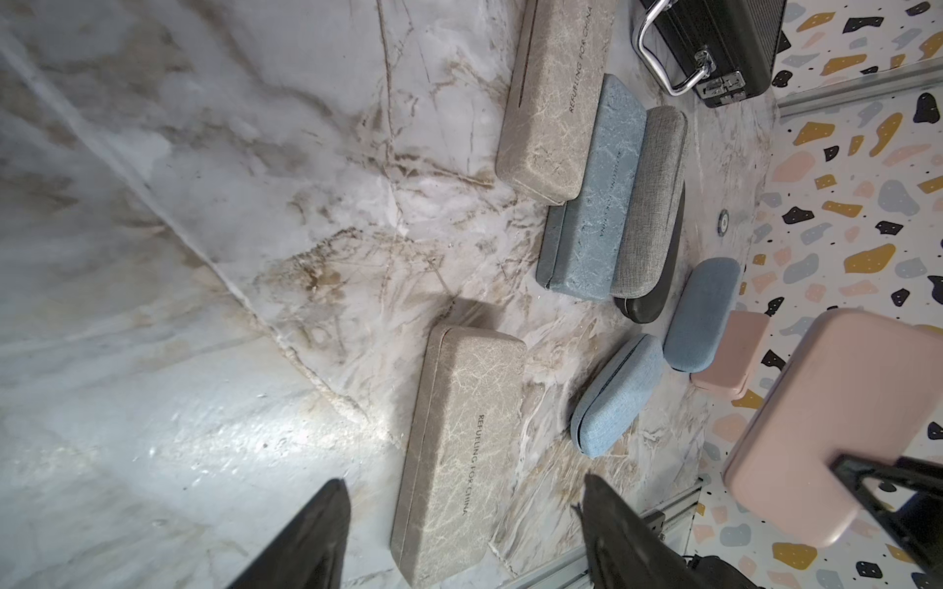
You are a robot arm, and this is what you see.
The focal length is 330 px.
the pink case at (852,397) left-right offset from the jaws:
right 27.6 cm
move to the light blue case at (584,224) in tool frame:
right 9.3 cm, then up 2.5 cm, then forward 19.4 cm
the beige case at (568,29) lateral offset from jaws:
right 6.7 cm
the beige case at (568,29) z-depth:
21.6 cm
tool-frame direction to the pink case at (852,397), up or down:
down
